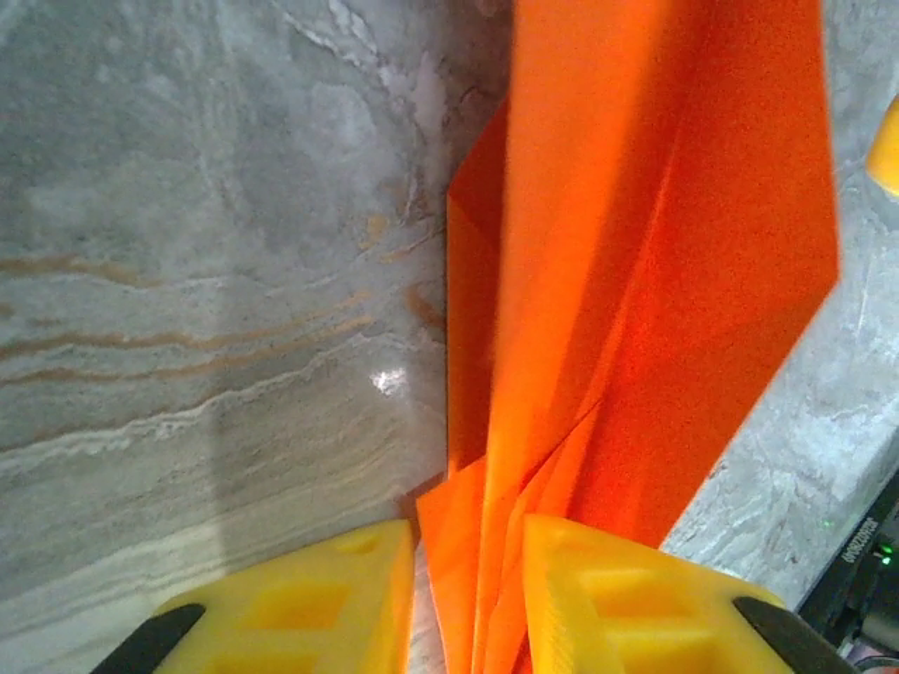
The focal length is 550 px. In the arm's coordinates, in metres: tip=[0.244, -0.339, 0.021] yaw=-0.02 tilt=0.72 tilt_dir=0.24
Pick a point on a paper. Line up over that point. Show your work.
Paper: pixel (660, 211)
Going straight down, the gripper lands at: (446, 531)
Error right in the image ≈ 0.050 m
Error up in the image ≈ 0.053 m
Image right, in the arm's axes = (cos(yaw), sin(yaw)) = (cos(-0.02), sin(-0.02)) = (1.000, -0.020)
Image up, in the arm's axes = (-sin(yaw), cos(yaw)) = (0.020, 1.000)
Move = error right × image right + error up × image up = 0.050 × (1.000, -0.020) + 0.053 × (0.020, 1.000) = (0.051, 0.052) m
Target = tip + move = (0.244, -0.339) + (0.051, 0.052) = (0.295, -0.287) m
Distance to move = √(0.051² + 0.052²) = 0.073 m
Already lined up (within 0.02 m)? 0.073 ≥ 0.02, so no
